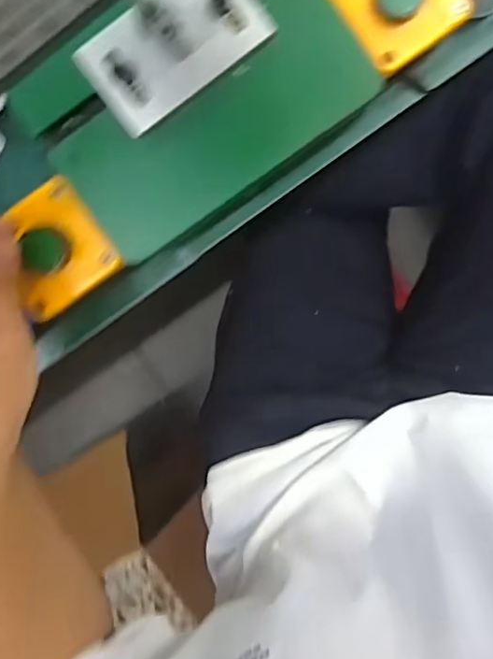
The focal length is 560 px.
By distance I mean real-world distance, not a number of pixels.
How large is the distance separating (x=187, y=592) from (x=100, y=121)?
0.70 meters

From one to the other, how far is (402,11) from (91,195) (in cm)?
21.6

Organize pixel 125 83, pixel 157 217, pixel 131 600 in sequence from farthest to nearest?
1. pixel 131 600
2. pixel 157 217
3. pixel 125 83

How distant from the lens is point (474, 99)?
0.37 meters

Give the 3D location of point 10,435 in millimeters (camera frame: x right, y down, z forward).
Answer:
(-125, 53, 329)

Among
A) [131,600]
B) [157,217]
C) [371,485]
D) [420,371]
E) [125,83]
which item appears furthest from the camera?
[131,600]

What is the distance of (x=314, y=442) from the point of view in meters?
0.50

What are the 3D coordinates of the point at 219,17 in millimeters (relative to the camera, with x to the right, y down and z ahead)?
(-15, -178, 293)

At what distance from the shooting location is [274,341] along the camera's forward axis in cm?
55.6

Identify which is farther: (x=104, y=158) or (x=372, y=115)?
(x=372, y=115)

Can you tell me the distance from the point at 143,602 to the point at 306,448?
0.88 m

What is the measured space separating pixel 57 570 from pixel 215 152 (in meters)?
0.28

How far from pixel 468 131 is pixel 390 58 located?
11.7 centimetres

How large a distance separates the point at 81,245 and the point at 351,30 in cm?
20.9

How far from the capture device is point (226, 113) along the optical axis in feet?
1.08

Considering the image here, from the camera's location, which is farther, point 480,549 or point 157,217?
point 157,217

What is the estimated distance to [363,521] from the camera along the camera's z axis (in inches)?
16.43

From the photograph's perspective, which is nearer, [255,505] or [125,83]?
[125,83]

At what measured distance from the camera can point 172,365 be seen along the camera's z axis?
1216mm

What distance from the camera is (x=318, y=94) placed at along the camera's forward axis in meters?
0.32

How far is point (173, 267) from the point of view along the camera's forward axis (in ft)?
1.34

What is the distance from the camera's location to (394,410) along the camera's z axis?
46.5cm

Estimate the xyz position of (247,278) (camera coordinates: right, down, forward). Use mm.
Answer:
(3, -58, 584)
